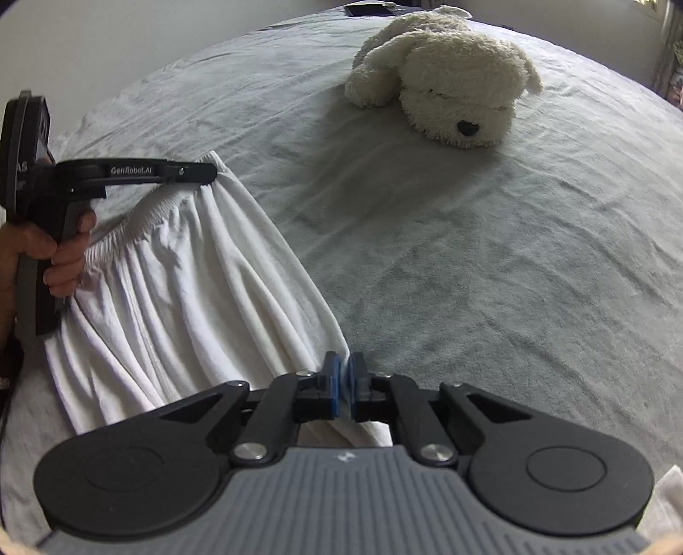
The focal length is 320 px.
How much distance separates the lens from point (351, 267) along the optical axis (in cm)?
19.6

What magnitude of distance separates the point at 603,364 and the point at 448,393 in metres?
0.142

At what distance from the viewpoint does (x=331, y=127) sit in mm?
301

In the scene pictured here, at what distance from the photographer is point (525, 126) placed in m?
0.298

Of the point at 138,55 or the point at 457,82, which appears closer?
the point at 457,82

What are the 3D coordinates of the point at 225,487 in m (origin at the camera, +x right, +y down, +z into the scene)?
(-0.021, 0.037, 0.046)

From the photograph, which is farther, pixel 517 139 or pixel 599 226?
pixel 517 139

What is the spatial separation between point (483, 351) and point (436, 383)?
3.3 cm

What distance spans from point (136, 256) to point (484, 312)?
25.4 centimetres

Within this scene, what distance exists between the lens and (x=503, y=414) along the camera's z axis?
0.070 m

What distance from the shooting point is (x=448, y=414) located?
3.05 inches

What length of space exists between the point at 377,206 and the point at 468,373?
0.134m

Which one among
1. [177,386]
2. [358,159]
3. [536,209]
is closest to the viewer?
[177,386]

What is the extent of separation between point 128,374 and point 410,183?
241mm

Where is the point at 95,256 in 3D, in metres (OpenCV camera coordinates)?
(-0.225, -0.025, 0.223)

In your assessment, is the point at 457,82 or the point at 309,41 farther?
the point at 309,41

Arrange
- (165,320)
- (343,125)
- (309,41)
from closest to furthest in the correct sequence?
(165,320) < (343,125) < (309,41)

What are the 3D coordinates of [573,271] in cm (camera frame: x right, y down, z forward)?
(16.0, -0.9, 18.0)

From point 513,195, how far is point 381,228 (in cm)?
11.8

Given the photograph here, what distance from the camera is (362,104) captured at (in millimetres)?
318

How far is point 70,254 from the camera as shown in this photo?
0.583 feet

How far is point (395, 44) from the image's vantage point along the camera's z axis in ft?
0.775

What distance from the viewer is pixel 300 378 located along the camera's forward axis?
0.101 m
